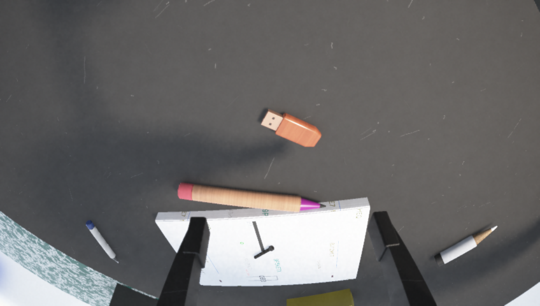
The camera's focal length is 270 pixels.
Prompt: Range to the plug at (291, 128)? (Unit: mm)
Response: 192mm

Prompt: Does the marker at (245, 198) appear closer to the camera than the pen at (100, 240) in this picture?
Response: yes

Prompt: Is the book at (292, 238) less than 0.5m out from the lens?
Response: yes

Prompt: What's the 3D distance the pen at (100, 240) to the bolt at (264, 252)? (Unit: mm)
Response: 228mm

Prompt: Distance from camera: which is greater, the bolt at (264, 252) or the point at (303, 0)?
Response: the bolt at (264, 252)

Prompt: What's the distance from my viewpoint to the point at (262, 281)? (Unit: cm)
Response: 32.6cm

